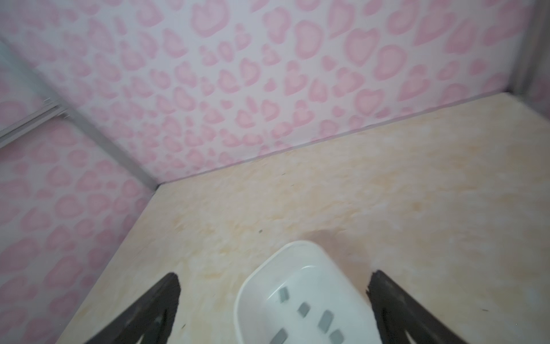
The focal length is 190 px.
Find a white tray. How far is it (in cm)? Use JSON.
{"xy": [300, 269], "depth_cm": 34.5}
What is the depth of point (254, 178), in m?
0.592
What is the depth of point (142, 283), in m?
0.500
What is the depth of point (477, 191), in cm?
31.8
